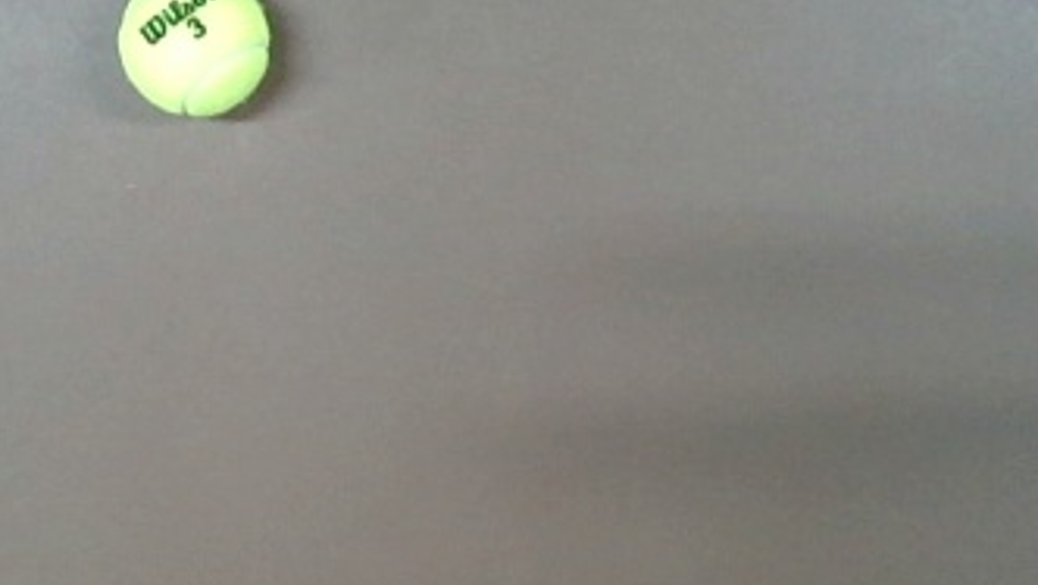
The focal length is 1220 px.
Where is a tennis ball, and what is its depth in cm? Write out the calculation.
Position in the image: (195, 26)
Opposite edges: (120, 42), (267, 42)
Span in pixels = 267 - 120 = 147 px
Physical span ~ 6.6 cm
Depth = focal length * physical span / span in pixels = 1220 * 6.6 / 147 = 54.8 cm
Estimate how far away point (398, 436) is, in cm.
62.3
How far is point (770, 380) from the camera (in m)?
0.61
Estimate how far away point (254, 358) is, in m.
0.62
